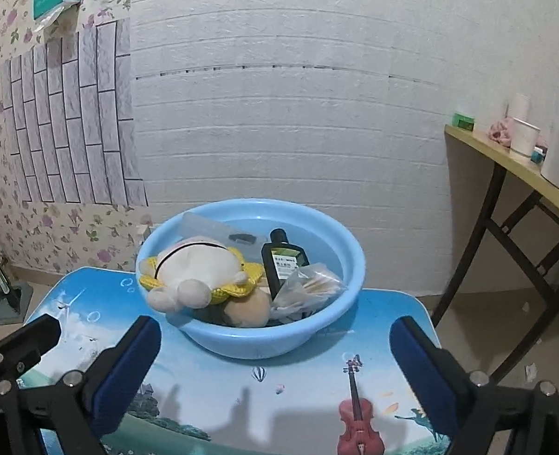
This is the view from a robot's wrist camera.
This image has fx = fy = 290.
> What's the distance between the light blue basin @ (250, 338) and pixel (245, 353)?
~0.066 m
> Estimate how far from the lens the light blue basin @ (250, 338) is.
~0.204 m
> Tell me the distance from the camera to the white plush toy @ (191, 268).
~0.222 m
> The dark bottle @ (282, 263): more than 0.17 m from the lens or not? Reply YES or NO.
YES
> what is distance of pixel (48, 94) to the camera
~0.616 m
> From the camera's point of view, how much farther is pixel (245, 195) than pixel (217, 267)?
~0.581 m
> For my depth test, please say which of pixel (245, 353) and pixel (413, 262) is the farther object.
Pixel (413, 262)
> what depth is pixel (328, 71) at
~0.626 m
